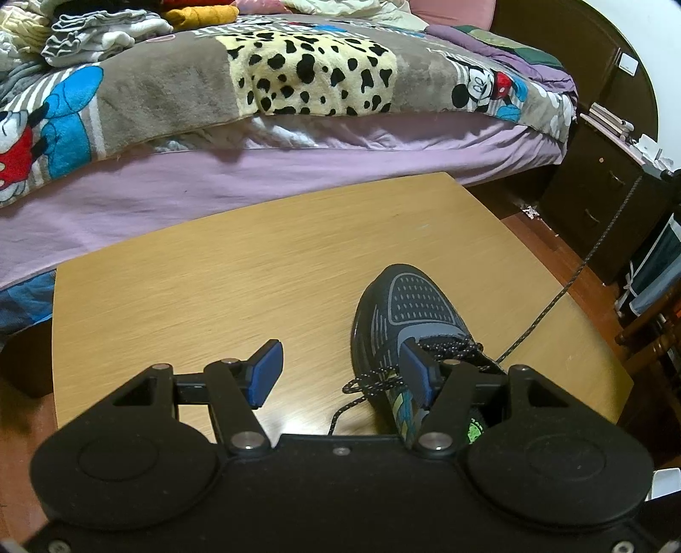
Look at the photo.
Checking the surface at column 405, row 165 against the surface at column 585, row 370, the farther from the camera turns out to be the surface at column 405, row 165.
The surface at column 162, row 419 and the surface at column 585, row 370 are seventeen inches apart.
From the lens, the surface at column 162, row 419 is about two inches away.
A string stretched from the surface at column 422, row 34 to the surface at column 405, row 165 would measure thirty-three inches.
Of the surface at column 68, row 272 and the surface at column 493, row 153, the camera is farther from the surface at column 493, row 153.
